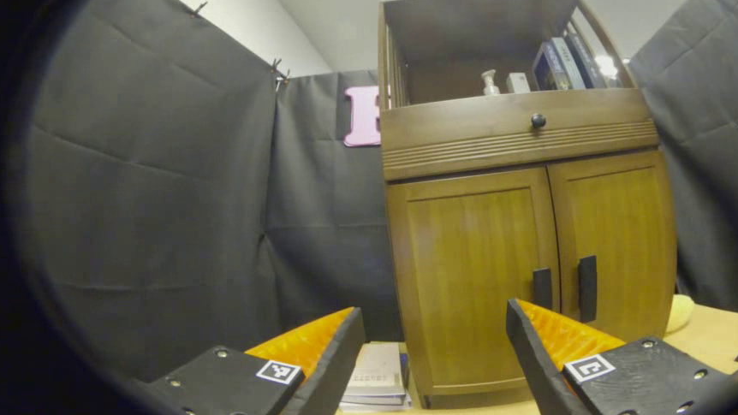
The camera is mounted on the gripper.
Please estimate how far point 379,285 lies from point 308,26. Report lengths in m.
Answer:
1.52 meters
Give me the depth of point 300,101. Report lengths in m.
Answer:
0.67 meters
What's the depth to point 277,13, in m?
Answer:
1.04 meters
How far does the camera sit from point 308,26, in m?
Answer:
1.22 meters
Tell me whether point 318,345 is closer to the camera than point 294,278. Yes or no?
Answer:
yes
